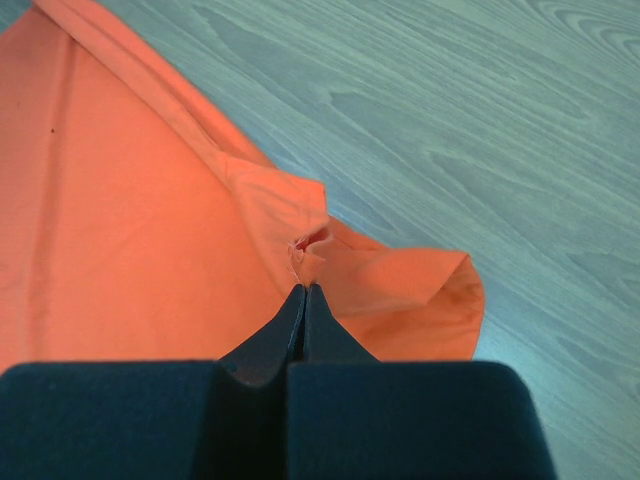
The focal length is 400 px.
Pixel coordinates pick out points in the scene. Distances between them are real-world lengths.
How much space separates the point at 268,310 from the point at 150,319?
106mm

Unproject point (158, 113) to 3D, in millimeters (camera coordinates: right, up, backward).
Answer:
(-158, 125, -380)

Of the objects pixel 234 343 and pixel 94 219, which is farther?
pixel 94 219

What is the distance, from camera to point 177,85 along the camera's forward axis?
38.3cm

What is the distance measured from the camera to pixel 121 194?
0.367 metres

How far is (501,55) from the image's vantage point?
0.342m

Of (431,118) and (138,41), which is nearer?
(431,118)

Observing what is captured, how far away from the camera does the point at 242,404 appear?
0.046 m

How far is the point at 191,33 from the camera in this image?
1.314 feet

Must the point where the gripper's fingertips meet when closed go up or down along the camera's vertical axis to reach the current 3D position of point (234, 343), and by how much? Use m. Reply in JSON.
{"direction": "down", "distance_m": 0.063}

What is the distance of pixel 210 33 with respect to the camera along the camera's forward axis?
15.61 inches

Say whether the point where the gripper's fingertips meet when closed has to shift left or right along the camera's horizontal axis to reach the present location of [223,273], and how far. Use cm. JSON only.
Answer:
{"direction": "left", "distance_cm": 7.8}

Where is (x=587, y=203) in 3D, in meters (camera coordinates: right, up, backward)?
(0.207, 0.031, -0.304)

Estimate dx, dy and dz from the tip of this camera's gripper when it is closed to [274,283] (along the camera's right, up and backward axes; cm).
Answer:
(-3.3, -1.4, -17.2)

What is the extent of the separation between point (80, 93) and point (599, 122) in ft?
1.589

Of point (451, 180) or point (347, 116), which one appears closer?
point (451, 180)

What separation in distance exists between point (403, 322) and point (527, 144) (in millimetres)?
178

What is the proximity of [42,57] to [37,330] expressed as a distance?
0.292 m

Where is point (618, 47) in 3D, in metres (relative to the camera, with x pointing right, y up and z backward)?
(0.248, 0.163, -0.327)

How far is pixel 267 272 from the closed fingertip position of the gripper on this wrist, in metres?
0.180

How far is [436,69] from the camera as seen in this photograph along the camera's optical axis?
1.144ft

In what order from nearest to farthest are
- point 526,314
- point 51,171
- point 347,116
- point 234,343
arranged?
point 526,314 → point 234,343 → point 347,116 → point 51,171

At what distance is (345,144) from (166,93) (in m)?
0.180

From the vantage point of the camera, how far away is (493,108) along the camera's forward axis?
33.3 cm

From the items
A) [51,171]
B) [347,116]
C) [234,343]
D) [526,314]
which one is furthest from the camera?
[51,171]

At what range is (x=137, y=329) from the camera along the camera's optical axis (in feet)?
1.108

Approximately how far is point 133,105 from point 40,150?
10.5 cm
